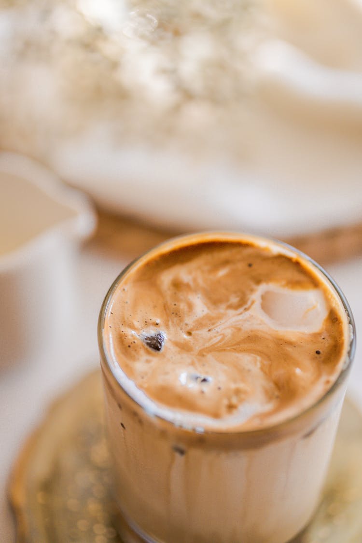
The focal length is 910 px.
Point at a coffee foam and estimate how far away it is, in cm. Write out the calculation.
Pixel: (226, 335)
Endpoints: (104, 333), (347, 338)
Size in the image = sqrt((347 - 104)**2 + (338 - 333)**2) = 243 px
Actual size ~ 7.5 cm
Depth = focal length * actual size / size in the image = 910 * 7.5 / 243 = 28.1 cm
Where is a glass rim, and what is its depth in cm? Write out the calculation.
Pixel: (260, 243)
Endpoints: (106, 293), (352, 358)
Size in the image = sqrt((352 - 106)**2 + (358 - 293)**2) = 254 px
Actual size ~ 7.8 cm
Depth = focal length * actual size / size in the image = 910 * 7.8 / 254 = 27.9 cm
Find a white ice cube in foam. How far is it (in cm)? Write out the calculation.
Pixel: (291, 308)
Endpoints: (255, 302), (326, 314)
Size in the image = sqrt((326 - 255)**2 + (314 - 302)**2) = 72 px
Actual size ~ 2.3 cm
Depth = focal length * actual size / size in the image = 910 * 2.3 / 72 = 29.1 cm
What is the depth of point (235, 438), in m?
0.248
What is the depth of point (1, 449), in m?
0.350
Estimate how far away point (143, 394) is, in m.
0.261
